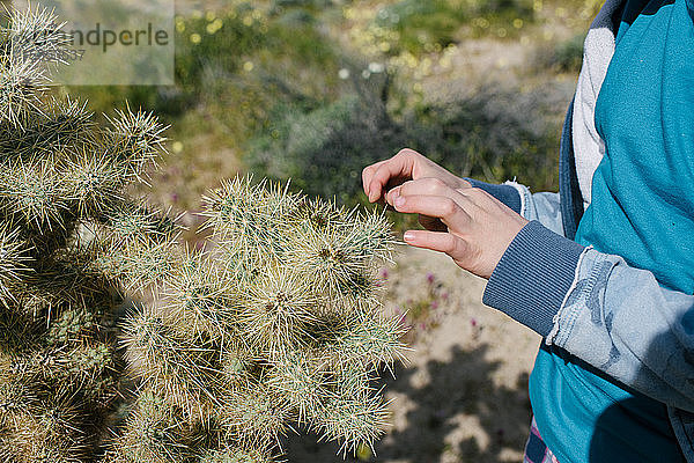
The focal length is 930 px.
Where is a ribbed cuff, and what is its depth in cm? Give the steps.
Pixel: (533, 277)
Edges: (515, 318), (554, 233)
Apparent size = sqrt((554 - 515)^2 + (318 - 233)^2) = 94 px
True size ≈ 8.0 cm
Depth = focal length * true size / apparent size = 930 * 8.0 / 94 = 79.1 cm
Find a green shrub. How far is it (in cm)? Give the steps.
Pixel: (427, 130)
Edges: (249, 148), (556, 132)
Apparent size = sqrt((556 - 249)^2 + (148 - 132)^2) = 307 px
True size ≈ 70.9 cm
Depth = focal length * true size / apparent size = 930 * 70.9 / 307 = 214.8 cm
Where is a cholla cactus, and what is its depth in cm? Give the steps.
Pixel: (264, 332)
Edges: (148, 462), (363, 214)
Apparent size = sqrt((363 - 148)^2 + (462 - 214)^2) = 328 px
True size ≈ 31.5 cm
Depth = focal length * true size / apparent size = 930 * 31.5 / 328 = 89.3 cm
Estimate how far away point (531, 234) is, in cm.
80.1
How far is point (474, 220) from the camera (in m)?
0.802
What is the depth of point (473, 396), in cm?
152.9
